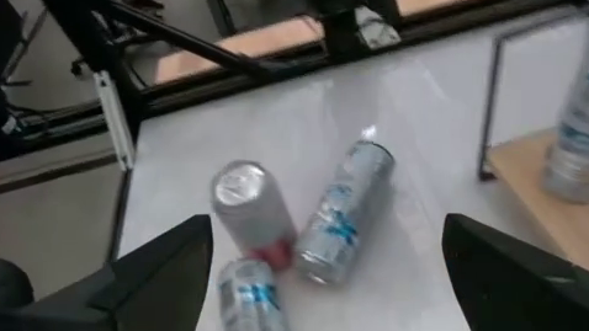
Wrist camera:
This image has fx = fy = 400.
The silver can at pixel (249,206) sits 358 mm from the camera.
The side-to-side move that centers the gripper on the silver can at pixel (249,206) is 51 mm left.
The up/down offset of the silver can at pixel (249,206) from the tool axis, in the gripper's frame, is 101 mm down.
